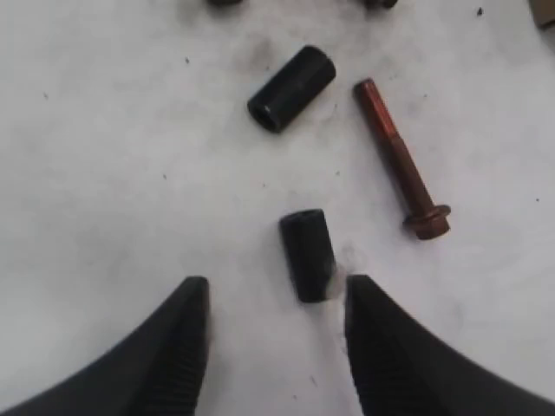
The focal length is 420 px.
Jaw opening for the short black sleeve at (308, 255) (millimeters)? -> approximately 19 mm
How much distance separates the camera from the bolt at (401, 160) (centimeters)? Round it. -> approximately 18 cm
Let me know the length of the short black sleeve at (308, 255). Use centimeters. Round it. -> approximately 4 cm
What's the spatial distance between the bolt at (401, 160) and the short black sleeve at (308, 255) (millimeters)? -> approximately 58 mm
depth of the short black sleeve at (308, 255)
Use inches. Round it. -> approximately 7 in
